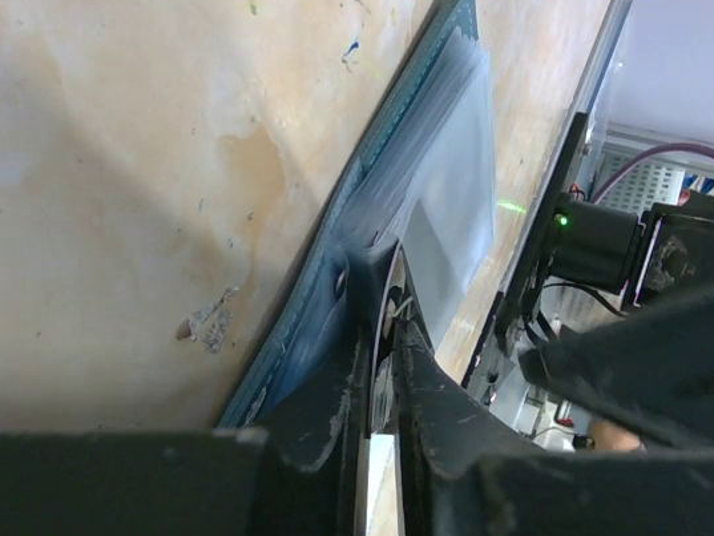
Q1. The surface at [588, 84] nearer to the lens than the surface at [126, 72]? Yes or no?
A1. No

Q2. Judging by depth only, is the surface at [181, 216] nearer to the viewer than the surface at [629, 11]? Yes or no?
A2. Yes

Q3. Need the closer of the surface at [645, 3] and the surface at [88, 514] to the camera.
A3. The surface at [88, 514]

Q4. How far do you reckon the surface at [629, 11] is from the surface at [419, 51]?
A4. About 56 centimeters

Q5. How far off is the surface at [419, 51] from whoever took this picture?
A5. About 14 centimeters

Q6. Next, the distance between the surface at [181, 216] and the surface at [126, 72].
A6. About 2 centimeters

